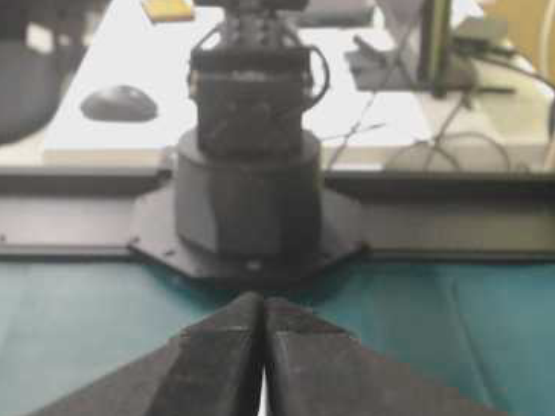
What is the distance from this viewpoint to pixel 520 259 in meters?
0.673

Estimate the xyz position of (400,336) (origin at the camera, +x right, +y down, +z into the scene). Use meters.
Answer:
(0.073, 0.077, 0.588)

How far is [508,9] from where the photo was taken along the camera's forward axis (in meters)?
2.622

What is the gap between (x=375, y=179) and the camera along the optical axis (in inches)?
30.77

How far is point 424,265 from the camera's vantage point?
0.664m

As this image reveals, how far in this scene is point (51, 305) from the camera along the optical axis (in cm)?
61.7

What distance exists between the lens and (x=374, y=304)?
62.0 centimetres

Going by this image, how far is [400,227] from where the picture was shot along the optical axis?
73.0 cm

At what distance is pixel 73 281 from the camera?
0.645 meters

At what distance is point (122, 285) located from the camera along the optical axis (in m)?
0.638

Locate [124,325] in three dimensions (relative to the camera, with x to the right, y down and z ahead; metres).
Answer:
(-0.093, 0.071, 0.595)

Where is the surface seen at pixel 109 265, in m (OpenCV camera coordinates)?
(-0.113, 0.039, 0.661)

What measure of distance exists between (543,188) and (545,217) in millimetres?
37
